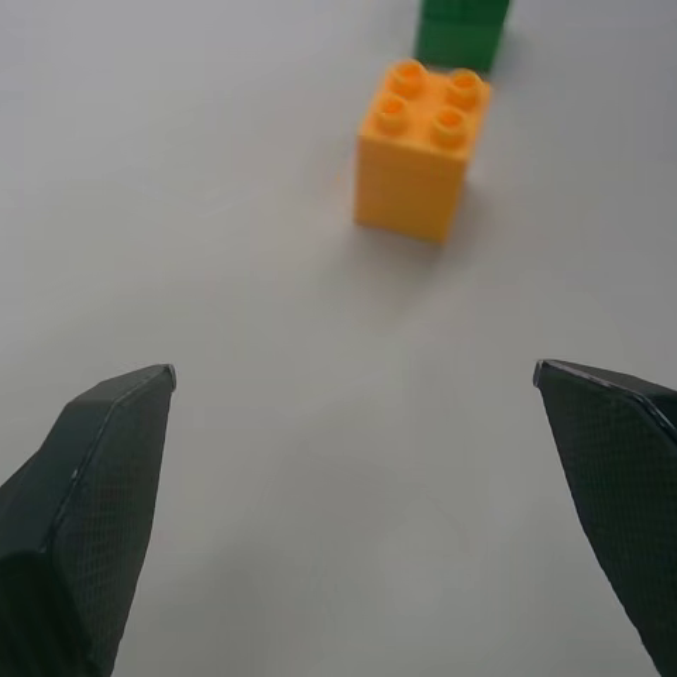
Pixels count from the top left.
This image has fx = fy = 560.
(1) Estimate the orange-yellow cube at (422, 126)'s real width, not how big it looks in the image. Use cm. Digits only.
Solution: 3.1
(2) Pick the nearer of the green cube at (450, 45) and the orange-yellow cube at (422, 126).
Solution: orange-yellow cube
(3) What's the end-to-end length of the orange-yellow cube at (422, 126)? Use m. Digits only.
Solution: 0.048
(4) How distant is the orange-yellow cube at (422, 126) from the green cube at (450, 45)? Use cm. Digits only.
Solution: 7.7
